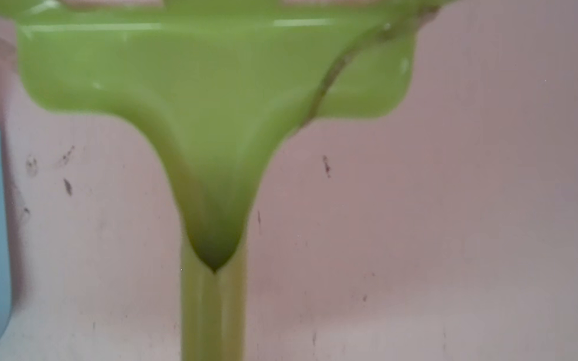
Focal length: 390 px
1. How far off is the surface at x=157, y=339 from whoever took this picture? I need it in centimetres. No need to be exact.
13 centimetres.
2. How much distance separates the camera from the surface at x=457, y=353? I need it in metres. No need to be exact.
0.16 metres.
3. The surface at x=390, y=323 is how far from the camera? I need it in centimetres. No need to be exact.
15 centimetres.
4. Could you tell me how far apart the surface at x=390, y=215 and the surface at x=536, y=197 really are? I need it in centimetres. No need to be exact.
7 centimetres.
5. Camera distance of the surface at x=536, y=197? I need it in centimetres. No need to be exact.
19 centimetres.
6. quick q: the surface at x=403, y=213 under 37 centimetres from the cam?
Yes.
